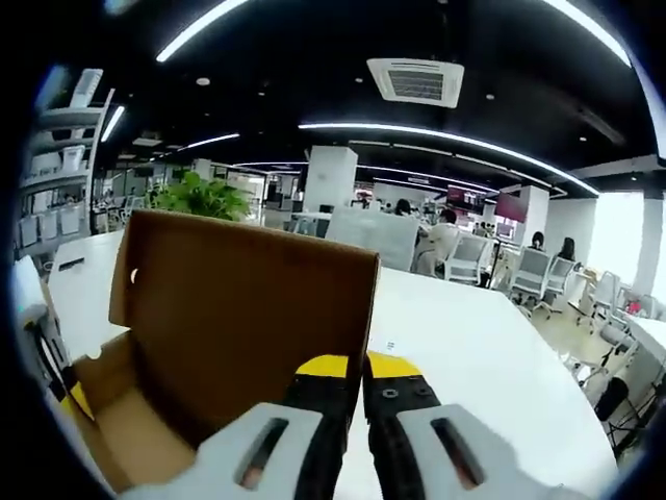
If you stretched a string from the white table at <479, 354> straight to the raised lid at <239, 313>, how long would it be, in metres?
0.490 m.
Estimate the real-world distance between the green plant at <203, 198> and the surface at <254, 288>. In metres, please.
0.606 m.
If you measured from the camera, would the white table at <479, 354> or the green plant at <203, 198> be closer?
The white table.
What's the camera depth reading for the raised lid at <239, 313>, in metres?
0.133 m.
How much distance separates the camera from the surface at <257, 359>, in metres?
0.134 m.
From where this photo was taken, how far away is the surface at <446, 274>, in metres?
2.262 m.
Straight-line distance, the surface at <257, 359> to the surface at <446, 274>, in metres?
2.409 m.
